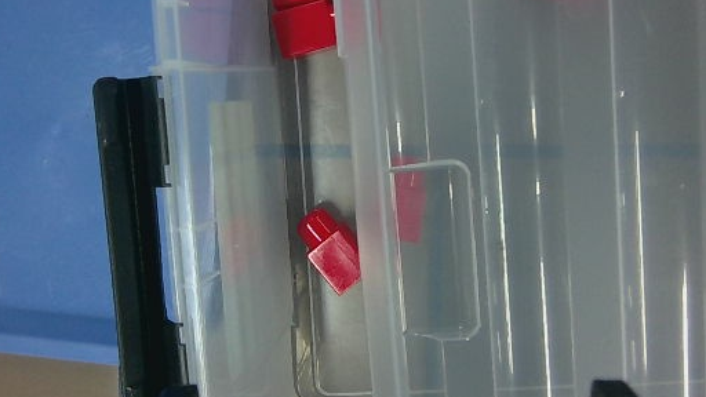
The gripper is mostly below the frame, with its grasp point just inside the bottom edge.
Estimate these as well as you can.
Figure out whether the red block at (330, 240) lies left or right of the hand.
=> Left.
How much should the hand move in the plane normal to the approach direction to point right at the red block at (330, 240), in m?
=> 0.022 metres left and 0.025 metres down.
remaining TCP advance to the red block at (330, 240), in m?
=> 0.279 metres.
